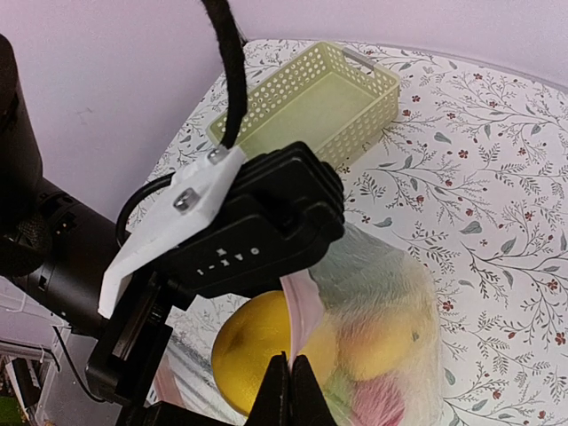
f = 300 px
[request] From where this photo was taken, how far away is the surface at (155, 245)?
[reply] 8 cm.
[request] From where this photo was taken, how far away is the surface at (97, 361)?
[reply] 8 cm.
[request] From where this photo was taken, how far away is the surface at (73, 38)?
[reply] 44 cm.
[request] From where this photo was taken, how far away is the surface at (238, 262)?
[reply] 8 cm.
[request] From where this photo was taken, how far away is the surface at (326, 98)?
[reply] 56 cm.
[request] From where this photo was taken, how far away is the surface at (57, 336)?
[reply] 57 cm.
